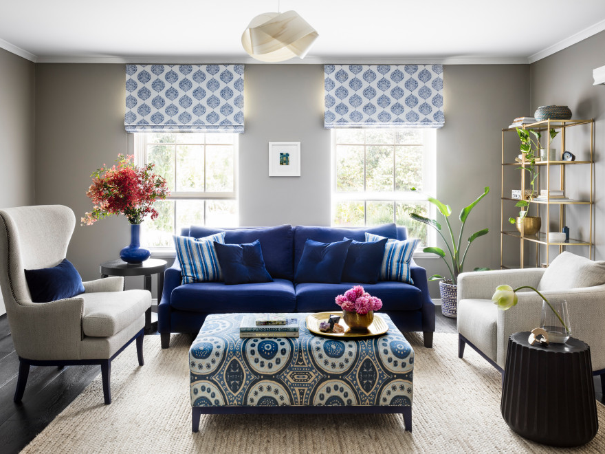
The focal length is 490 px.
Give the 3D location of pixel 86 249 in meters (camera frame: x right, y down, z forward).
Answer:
(-2.21, 0.23, 4.99)

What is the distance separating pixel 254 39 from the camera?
7.65 ft

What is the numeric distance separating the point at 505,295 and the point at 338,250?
75.7 inches

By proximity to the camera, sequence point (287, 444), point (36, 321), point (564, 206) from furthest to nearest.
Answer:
point (564, 206) → point (36, 321) → point (287, 444)

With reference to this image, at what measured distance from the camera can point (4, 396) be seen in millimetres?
2774

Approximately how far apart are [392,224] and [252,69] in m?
2.12

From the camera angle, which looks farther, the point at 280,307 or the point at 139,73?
the point at 139,73

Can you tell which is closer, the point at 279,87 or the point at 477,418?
the point at 477,418

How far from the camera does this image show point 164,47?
4517mm

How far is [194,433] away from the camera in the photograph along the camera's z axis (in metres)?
2.39

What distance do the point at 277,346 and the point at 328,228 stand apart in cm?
202

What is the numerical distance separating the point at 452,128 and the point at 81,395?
4.07m

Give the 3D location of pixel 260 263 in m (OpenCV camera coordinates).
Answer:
(-0.34, 0.30, 4.00)

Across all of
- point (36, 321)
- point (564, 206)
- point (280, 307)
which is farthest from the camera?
point (564, 206)

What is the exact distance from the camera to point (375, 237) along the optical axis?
411 cm

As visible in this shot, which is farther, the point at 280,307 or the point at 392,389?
the point at 280,307

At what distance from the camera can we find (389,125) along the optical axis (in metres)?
4.92

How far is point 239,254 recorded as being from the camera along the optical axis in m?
3.91

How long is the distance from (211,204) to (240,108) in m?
1.03

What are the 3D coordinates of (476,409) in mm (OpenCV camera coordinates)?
(938, 982, 2622)

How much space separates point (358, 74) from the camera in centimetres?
489

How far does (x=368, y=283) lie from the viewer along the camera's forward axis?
3.84 meters

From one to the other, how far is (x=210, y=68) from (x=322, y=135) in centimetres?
130
